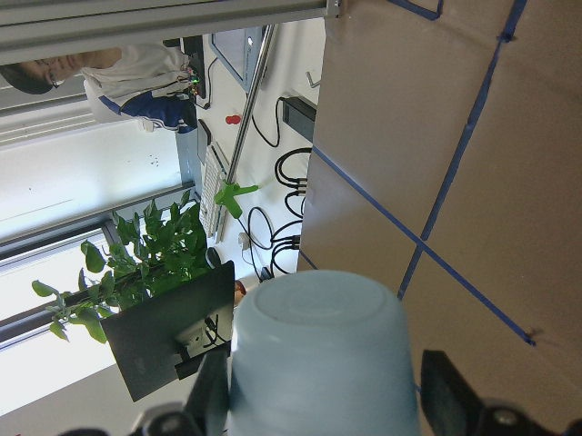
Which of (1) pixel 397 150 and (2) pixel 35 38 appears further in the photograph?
(1) pixel 397 150

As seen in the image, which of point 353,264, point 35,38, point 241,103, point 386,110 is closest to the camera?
point 35,38

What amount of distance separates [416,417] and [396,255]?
45.3 cm

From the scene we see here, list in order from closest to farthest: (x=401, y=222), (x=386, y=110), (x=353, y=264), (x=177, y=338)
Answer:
(x=386, y=110) < (x=401, y=222) < (x=353, y=264) < (x=177, y=338)

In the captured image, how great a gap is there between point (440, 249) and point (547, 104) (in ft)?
0.680

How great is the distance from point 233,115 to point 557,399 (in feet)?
2.780

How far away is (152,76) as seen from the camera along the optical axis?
4.786 ft

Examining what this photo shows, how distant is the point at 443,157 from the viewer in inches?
17.87

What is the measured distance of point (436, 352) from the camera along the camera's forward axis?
148mm

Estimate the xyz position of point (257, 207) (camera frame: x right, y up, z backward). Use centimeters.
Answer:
(-9.3, 2.8, -112.3)

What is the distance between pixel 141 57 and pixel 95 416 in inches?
73.32

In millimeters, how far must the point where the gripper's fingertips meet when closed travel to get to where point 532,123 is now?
311

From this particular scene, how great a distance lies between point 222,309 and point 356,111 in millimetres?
732

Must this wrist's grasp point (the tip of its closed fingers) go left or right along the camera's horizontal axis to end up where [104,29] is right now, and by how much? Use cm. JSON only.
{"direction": "left", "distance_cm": 17.9}

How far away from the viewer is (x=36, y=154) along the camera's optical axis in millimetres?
3236

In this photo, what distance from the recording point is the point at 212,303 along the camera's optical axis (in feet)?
3.504

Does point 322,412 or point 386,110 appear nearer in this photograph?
point 322,412

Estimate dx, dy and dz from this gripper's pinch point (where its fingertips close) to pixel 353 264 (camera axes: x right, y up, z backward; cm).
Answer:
(8.5, -1.8, -51.9)

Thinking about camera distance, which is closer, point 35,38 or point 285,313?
point 285,313

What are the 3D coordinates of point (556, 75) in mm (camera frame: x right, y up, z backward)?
(208, 112, -332)

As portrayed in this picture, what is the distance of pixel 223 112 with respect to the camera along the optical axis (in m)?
1.100

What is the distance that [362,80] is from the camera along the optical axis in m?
0.519

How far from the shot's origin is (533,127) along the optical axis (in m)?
0.361

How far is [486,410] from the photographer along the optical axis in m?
0.110

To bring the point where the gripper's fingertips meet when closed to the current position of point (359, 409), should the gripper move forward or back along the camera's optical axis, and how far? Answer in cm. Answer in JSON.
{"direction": "back", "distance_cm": 4.3}

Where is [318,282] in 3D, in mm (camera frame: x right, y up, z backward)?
(9, -22, -148)

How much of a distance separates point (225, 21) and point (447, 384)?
0.407 metres
